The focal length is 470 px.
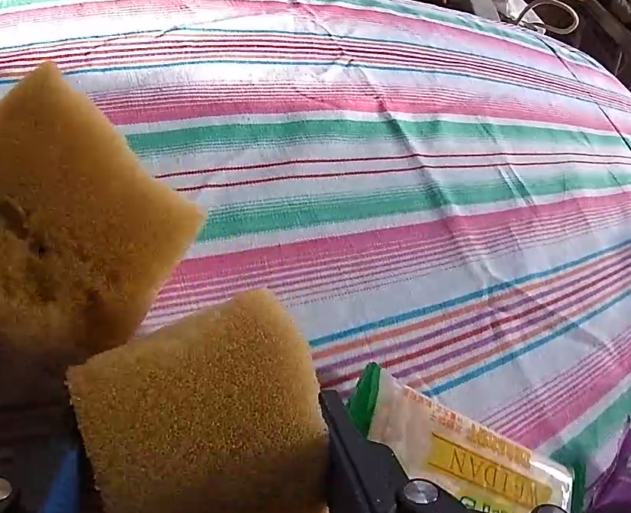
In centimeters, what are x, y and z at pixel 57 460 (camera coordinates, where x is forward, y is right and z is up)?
(7.3, -4.7, -3.9)

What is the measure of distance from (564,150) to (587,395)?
195 mm

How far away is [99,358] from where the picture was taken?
0.088 m

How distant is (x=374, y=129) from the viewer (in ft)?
0.767

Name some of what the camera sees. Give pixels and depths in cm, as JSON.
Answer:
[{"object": "striped desk", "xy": [361, 169], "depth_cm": 21.3}]

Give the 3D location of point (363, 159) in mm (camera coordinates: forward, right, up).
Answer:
(217, 24, 45)

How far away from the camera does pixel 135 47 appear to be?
20.7cm

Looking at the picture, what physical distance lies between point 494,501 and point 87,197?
5.85 inches

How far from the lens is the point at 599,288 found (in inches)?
9.52

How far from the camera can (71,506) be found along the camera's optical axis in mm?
72

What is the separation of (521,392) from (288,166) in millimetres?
138

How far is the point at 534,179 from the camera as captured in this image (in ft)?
0.889

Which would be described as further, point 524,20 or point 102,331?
point 524,20

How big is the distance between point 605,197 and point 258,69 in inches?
10.61

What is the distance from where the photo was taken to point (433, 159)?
239 mm

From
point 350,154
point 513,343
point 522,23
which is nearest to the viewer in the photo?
point 513,343

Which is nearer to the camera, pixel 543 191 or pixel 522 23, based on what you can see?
pixel 543 191

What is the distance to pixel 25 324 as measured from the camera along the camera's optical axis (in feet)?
0.302
